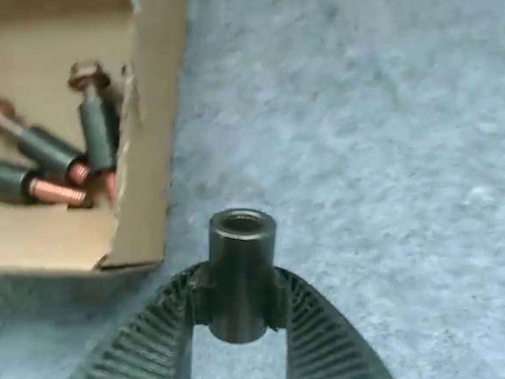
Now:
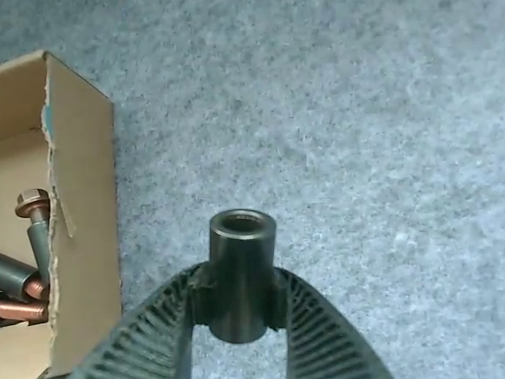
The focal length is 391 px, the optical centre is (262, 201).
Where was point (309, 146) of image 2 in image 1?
[404, 76]
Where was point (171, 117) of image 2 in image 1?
[253, 11]
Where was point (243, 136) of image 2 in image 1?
[333, 50]
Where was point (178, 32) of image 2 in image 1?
out of view
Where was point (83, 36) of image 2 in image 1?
out of view
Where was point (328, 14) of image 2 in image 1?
out of view
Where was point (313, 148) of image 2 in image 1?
[407, 78]
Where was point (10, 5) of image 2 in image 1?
out of view
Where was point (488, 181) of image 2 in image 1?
out of view
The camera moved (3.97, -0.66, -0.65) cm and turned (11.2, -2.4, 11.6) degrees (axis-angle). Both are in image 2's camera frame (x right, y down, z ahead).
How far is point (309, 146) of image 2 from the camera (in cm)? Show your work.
Same point in image 1: (404, 76)
Lens distortion: small
With the camera's turn undone = (404, 76) rotated by (-11.2, 2.4, -11.6) degrees = (396, 128)
Disparity in x = 396 - 309 = 87 px
Pixels from centre = 396 - 262 = 134 px
Depth = (focal length * move right - pixels from centre * move ahead) / disparity = (391 * 3.97 - 134 * (-0.65)) / 87 = (1552.27 - (-87.1)) / 87 = 1639.37 / 87 = 18.8 cm
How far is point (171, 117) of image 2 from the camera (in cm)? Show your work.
Same point in image 1: (253, 11)
Lens distortion: small
With the camera's turn undone = (253, 11) rotated by (-11.2, 2.4, -11.6) degrees = (241, 102)
Disparity in x = 241 - 171 = 70 px
Pixels from centre = 241 - 262 = -21 px
Depth = (focal length * move right - pixels from centre * move ahead) / disparity = (391 * 3.97 - (-21) * (-0.65)) / 70 = (1552.27 - 13.65) / 70 = 1538.62 / 70 = 22.0 cm
